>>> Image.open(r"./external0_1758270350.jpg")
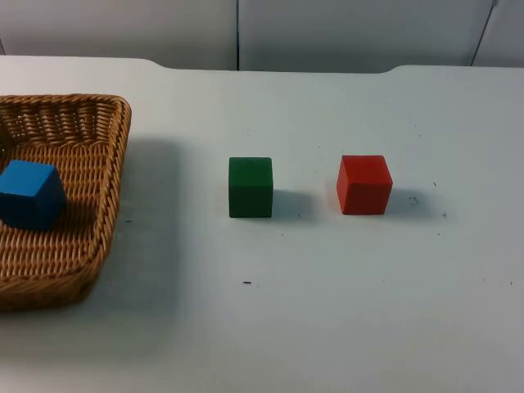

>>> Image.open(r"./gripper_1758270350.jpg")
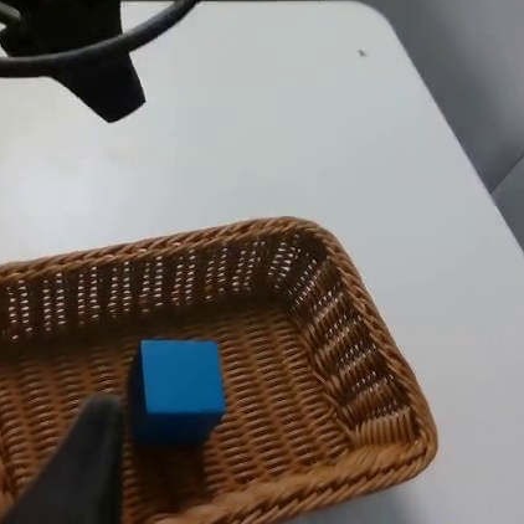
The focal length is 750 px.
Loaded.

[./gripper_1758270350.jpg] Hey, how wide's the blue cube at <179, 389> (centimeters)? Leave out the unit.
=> 6.4
